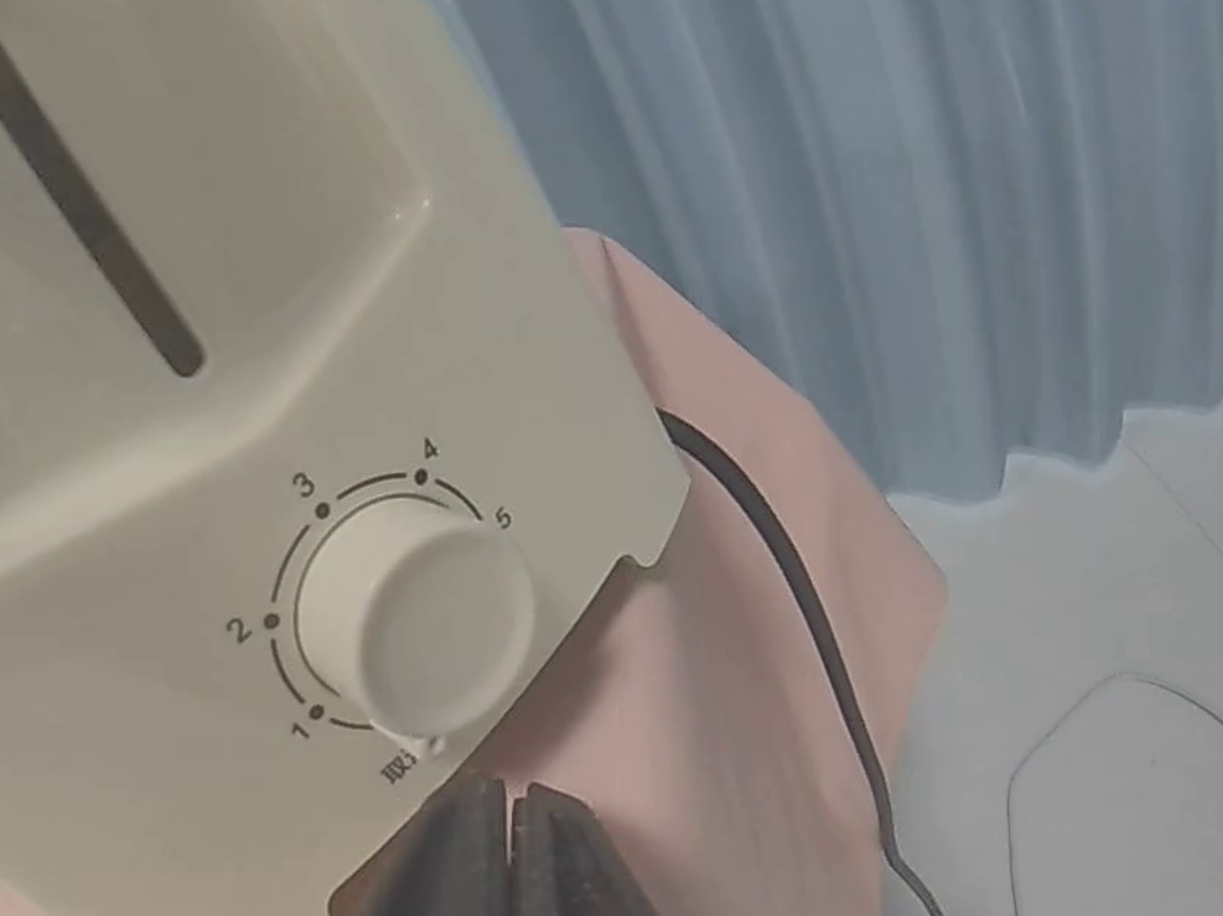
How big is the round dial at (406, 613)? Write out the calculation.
True size ≈ 3.1 cm
Edge pixels: (308, 565), (521, 671)
Size in pixels = √((521 − 308)² + (671 − 565)²) = 238 px
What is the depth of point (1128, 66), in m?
0.677
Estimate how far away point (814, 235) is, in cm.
86.4
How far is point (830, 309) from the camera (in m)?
0.920
